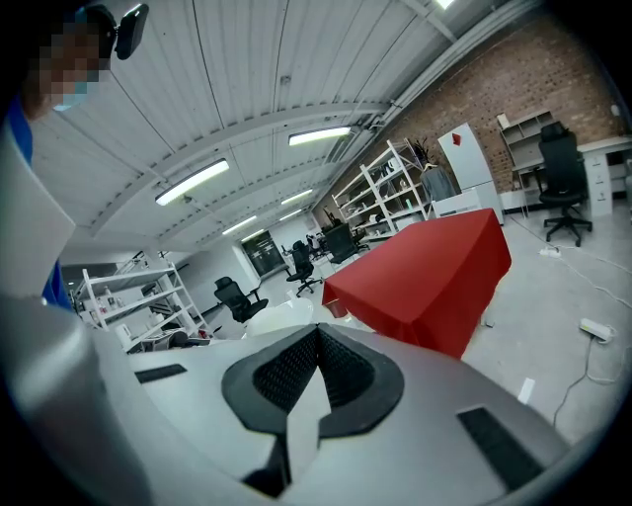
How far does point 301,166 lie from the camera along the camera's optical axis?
3.521 meters

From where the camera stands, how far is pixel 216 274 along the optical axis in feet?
14.081

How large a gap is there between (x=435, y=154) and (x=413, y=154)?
17.10 inches

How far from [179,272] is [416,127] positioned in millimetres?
7181

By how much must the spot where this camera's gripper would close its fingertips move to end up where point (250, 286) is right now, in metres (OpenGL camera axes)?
(-2.176, -1.024, -4.476)

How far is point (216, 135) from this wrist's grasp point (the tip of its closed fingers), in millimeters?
2379

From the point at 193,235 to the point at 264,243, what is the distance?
7.501 ft

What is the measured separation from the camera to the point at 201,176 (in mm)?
1598

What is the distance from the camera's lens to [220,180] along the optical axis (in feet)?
8.181

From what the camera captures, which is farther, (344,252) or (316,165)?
(316,165)

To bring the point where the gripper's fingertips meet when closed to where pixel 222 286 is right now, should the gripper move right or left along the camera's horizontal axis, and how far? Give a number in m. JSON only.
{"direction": "left", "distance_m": 1.589}

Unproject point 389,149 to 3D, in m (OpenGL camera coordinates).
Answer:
(1.277, 1.824, -2.161)

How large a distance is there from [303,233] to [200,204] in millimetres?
3249

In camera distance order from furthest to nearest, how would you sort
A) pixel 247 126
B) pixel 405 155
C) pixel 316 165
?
pixel 316 165
pixel 405 155
pixel 247 126

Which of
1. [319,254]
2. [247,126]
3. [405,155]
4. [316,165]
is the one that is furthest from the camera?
[319,254]

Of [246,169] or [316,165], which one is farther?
[316,165]

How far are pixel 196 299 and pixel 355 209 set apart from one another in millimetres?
5856

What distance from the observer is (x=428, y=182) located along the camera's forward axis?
1878mm

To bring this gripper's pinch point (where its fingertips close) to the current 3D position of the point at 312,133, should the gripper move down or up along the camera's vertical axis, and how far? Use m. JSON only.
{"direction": "up", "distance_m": 1.893}

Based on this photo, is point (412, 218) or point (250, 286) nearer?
point (412, 218)

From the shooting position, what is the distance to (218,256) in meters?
4.373

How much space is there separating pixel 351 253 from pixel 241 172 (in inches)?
105.42

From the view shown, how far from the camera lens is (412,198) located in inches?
104.82

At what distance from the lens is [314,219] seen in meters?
5.301

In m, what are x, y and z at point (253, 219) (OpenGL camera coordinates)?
(-2.149, 1.127, -4.738)

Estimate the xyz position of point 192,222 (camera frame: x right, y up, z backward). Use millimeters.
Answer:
(-2989, 728, -2917)

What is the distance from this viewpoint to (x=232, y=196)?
3.162m
